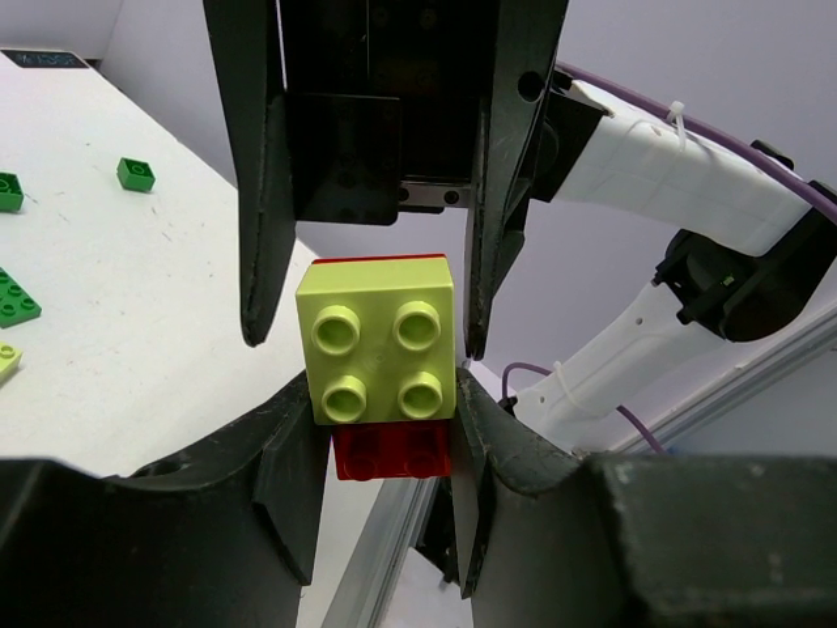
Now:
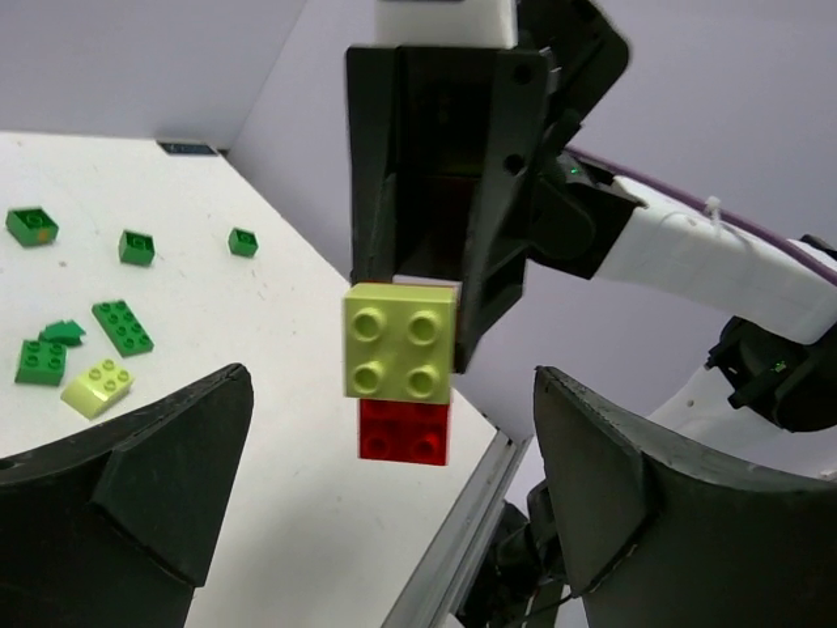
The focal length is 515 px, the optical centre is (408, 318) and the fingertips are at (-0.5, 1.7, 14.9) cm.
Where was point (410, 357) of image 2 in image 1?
[401, 365]
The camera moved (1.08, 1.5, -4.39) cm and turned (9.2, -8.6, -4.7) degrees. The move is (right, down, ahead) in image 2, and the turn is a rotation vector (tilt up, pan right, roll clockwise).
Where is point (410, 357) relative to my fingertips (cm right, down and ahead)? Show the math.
Same point in image 1: (401, 365)
Lens distortion: small
Without the rotation = (401, 365) rotated by (-9.2, 8.6, 4.7) degrees = (472, 454)
Disparity in y = 454 − 357 = 97 px
Pixels from centre = 454 − 318 = 136 px
Depth = (focal length × move down − pixels from centre × move ahead) / disparity = (515 × 1.5 − 136 × (-4.39)) / 97 = (772.5 − (-597.04)) / 97 = 1369.54 / 97 = 14.1 cm
Right of the camera = (x − centre x) × depth / focal length = (410 − 408) × 14.1 / 515 = 0.1 cm
Down from the camera = (y − centre y) × depth / focal length = (357 − 318) × 14.1 / 515 = 1.1 cm
From the fingertips = (right, down, depth) − fingertips = (0.1, 1.1, 14.1) − (-0.5, 1.7, 14.9) = (0.6, -0.6, -0.8) cm
Would closing now pinch that exact spot? maybe
